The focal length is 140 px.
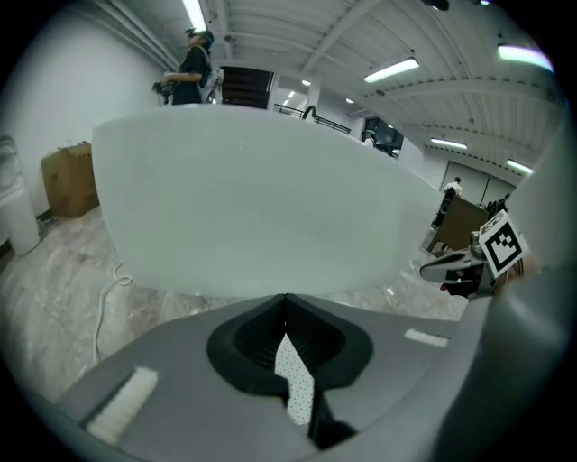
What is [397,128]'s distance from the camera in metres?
3.558
